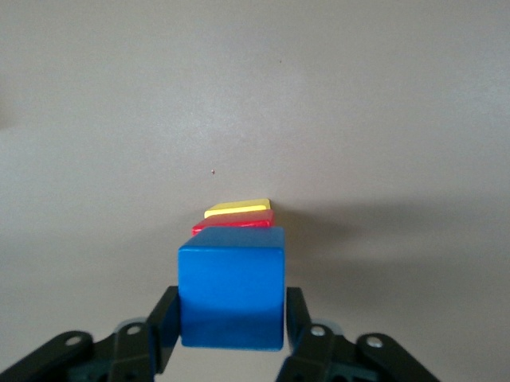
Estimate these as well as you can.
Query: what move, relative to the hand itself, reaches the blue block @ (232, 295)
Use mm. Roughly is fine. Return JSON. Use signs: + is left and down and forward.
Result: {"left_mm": 1, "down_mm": -15, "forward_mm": -21}
